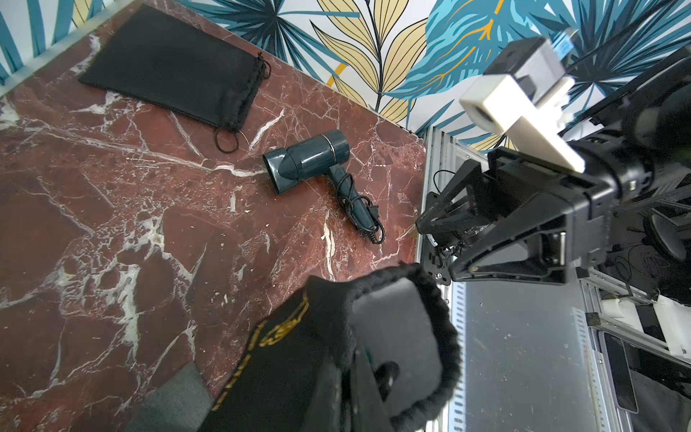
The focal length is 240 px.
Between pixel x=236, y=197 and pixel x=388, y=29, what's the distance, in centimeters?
45.6

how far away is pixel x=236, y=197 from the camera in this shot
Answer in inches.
16.6

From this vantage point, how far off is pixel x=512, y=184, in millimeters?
198

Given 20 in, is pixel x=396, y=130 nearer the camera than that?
No.

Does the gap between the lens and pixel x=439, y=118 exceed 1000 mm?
No.

